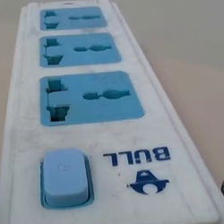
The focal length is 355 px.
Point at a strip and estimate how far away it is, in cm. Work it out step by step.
Position in the image: (102, 144)
Edge pixels: (2, 153), (213, 180)
Size in the image = √((213 - 2)² + (180 - 153)²) = 213 px
True size ≈ 5.8 cm
Distance from the camera = focal length · true size / size in the image = 355 · 5.8 / 213 = 9.7 cm
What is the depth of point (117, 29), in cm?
17.5
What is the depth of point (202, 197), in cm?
8.5
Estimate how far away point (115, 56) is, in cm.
14.9
